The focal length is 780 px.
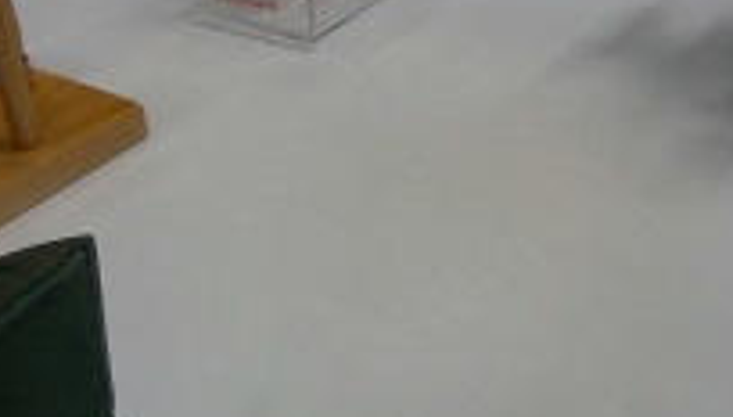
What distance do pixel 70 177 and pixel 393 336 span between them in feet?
0.47

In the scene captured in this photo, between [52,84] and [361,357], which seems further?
[52,84]

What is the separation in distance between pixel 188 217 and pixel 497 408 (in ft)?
0.43

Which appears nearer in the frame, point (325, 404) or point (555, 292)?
point (325, 404)

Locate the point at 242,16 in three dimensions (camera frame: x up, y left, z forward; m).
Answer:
(0.098, 0.063, 0.410)

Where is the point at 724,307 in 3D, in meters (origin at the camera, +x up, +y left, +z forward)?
(-0.030, -0.110, 0.231)

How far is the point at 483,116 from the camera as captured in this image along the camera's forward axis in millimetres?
334

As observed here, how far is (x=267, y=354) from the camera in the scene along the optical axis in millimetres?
223

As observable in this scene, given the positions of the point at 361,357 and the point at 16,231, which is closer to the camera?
the point at 361,357

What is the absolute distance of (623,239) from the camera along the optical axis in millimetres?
261

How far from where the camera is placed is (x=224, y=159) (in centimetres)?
30.8

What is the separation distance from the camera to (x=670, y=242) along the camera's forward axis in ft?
0.85

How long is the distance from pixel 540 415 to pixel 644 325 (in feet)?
0.16

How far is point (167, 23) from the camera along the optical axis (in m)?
0.42

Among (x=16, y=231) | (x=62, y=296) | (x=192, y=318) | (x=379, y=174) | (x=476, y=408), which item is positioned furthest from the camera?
(x=379, y=174)

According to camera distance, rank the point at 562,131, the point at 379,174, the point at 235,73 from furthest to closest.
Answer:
the point at 235,73 > the point at 562,131 > the point at 379,174

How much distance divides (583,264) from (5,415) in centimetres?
20.6

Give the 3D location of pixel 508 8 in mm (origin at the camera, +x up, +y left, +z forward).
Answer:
(111, -80, 436)

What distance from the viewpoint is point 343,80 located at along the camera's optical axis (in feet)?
1.19

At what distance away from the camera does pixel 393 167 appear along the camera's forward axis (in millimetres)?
303

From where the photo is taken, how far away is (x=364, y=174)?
299 millimetres

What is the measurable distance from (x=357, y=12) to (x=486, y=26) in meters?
0.07
